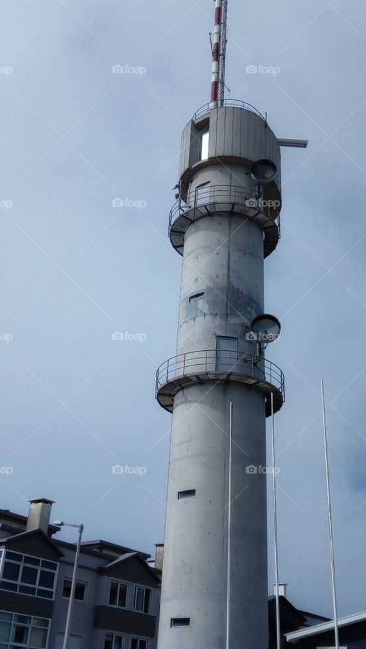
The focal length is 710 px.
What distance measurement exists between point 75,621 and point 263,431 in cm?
1856

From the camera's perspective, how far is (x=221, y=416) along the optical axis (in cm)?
3156

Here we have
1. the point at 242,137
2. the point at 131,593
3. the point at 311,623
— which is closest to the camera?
the point at 242,137

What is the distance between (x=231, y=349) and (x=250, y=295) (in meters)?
3.29

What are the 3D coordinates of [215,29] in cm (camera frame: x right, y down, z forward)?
(193, -1751, 4124)

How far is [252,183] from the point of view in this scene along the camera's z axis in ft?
121

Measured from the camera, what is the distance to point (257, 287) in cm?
3509

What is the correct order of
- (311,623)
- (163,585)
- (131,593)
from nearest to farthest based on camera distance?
(163,585), (131,593), (311,623)

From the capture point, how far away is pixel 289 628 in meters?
47.4

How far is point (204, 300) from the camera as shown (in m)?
33.9

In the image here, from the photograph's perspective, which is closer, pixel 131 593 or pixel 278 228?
pixel 278 228

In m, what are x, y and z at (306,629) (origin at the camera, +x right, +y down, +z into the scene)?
(6.59, 16.22, 38.35)

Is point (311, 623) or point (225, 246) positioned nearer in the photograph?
point (225, 246)

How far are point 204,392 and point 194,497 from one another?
4.68 metres

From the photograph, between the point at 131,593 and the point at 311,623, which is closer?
the point at 131,593

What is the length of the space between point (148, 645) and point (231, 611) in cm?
2040

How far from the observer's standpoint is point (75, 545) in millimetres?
44292

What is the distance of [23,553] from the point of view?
1560 inches

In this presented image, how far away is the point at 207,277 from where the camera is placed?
34.4 metres

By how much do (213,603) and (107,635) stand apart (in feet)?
58.6

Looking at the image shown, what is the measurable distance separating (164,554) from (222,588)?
324cm

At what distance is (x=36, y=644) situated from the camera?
39.3 metres

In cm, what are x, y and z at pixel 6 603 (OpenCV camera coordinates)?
(-940, 1483, 3797)
